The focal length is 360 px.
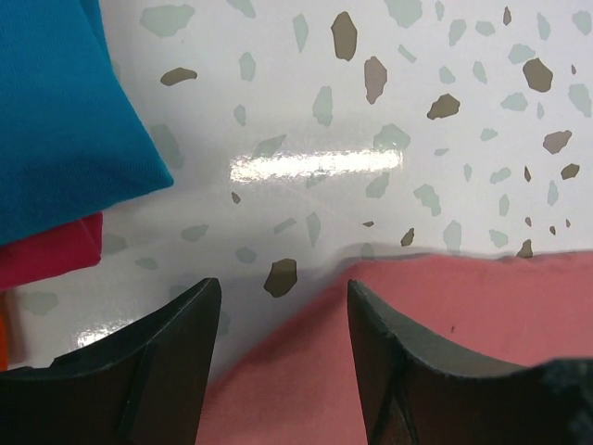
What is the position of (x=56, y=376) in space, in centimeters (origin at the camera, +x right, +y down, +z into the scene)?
(-3.3, 2.1, 4.9)

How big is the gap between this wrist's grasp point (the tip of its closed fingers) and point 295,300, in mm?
24

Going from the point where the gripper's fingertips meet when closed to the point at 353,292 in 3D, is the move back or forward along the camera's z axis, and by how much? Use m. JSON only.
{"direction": "back", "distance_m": 0.019}

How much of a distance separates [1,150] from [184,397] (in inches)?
2.94

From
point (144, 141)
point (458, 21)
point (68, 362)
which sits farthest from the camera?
point (458, 21)

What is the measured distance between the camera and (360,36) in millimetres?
162

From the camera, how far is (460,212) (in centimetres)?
18.9

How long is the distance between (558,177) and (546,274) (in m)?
0.057

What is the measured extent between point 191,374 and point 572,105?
23.5 cm

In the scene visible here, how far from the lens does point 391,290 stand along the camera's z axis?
0.183m

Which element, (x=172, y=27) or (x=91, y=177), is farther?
(x=172, y=27)

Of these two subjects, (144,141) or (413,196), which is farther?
(413,196)

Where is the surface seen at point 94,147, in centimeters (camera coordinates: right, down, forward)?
(-4.8, -1.8, 8.2)

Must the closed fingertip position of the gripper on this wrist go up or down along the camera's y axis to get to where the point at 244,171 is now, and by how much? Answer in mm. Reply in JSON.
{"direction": "up", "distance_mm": 47}

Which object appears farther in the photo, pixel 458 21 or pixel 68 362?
pixel 458 21

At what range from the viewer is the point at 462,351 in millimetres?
76

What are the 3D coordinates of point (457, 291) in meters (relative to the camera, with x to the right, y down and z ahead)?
(0.084, 0.036, 0.194)

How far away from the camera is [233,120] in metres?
0.152

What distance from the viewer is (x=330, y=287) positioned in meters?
0.173

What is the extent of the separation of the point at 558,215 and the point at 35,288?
26.3cm

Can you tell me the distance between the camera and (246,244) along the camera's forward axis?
0.524 ft

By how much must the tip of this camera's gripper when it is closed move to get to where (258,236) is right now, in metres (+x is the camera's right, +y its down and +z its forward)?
(-0.011, -0.019, 0.013)

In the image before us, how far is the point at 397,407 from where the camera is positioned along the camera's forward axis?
74 mm

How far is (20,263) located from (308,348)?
12.1 centimetres

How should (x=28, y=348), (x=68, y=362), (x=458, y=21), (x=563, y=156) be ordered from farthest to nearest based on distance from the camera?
(x=563, y=156)
(x=458, y=21)
(x=28, y=348)
(x=68, y=362)

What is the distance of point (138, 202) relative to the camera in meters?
0.146

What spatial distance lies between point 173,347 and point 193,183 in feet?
0.255
